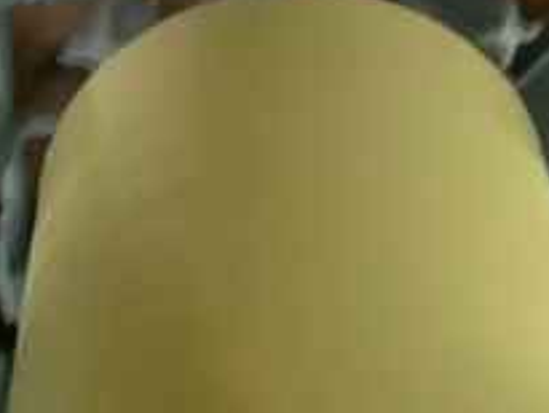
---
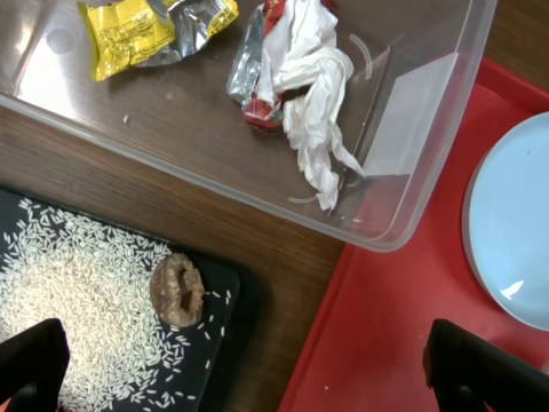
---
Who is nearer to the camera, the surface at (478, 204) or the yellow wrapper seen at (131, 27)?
The yellow wrapper seen at (131, 27).
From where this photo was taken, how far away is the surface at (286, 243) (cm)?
29.6 centimetres.
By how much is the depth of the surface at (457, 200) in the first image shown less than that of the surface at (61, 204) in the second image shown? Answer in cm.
17.5 centimetres.
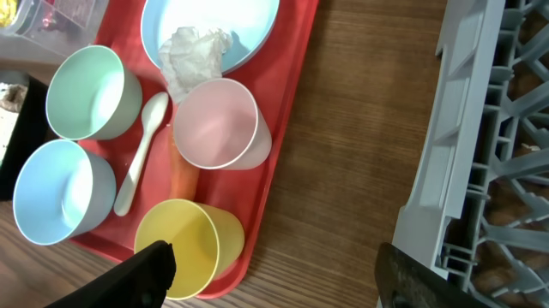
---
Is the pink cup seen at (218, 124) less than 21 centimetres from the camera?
No.
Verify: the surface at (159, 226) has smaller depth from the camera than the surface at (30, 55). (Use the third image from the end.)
Yes.
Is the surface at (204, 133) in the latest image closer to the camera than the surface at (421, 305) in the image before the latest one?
Yes.
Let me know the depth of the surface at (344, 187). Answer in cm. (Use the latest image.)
27.2 centimetres.
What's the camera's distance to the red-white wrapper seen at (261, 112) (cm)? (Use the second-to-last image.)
25.3 centimetres.
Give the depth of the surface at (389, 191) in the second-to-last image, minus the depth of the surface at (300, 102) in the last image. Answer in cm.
-6.4 centimetres.
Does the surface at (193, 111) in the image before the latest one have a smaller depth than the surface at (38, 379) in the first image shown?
No.
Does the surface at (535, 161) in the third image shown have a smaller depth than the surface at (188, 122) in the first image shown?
No.
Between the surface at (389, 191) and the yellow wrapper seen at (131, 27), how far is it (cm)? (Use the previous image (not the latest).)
20.3 centimetres.
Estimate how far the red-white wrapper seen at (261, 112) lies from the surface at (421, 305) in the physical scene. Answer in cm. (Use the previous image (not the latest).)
20.8 centimetres.
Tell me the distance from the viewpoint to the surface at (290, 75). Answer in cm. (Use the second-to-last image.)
24.4 centimetres.
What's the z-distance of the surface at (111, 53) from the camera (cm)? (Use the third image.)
33.2 centimetres.
